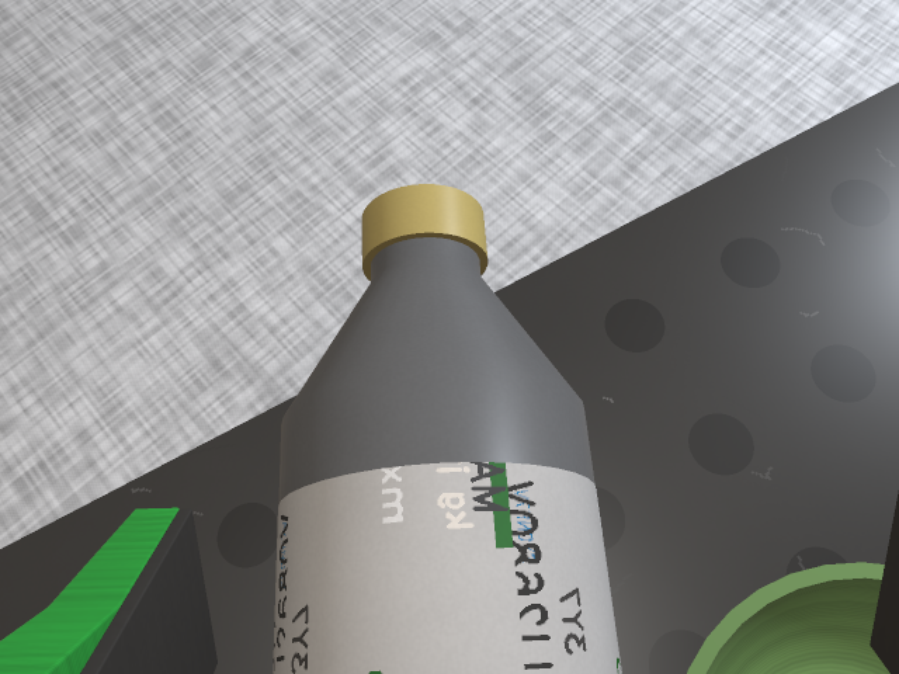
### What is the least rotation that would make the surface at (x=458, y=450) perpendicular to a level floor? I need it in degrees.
80°.

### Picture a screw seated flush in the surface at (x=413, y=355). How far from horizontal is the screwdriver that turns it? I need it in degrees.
61°.

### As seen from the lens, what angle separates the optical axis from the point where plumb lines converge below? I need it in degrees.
24°.

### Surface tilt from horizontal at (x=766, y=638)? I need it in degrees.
55°.

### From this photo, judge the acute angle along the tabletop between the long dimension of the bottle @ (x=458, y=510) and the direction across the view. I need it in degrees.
87°.

